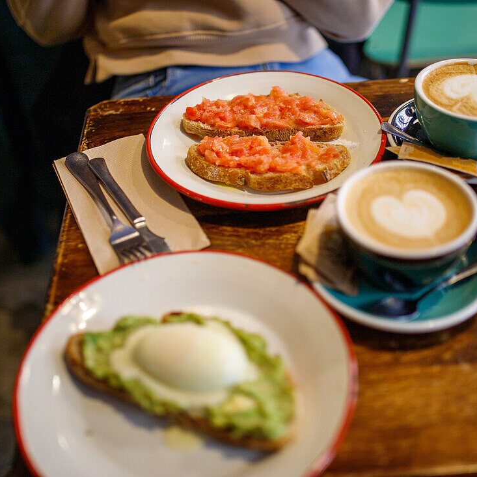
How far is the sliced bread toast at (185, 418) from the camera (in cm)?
46.5
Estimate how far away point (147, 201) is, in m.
0.61
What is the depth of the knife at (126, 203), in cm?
59.8
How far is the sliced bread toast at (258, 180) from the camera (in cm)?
62.9
